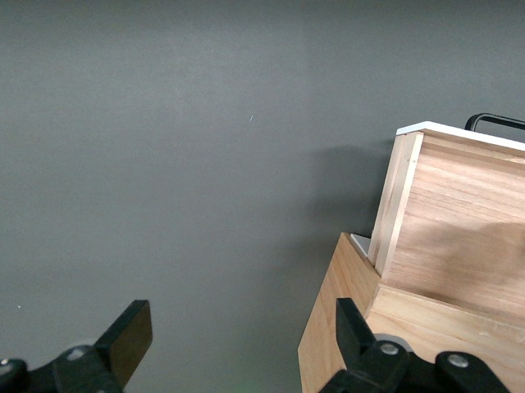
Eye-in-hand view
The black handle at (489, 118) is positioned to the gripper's right.
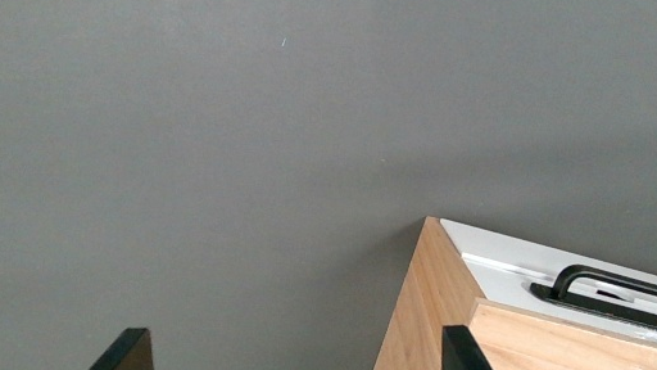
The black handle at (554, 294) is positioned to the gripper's right.
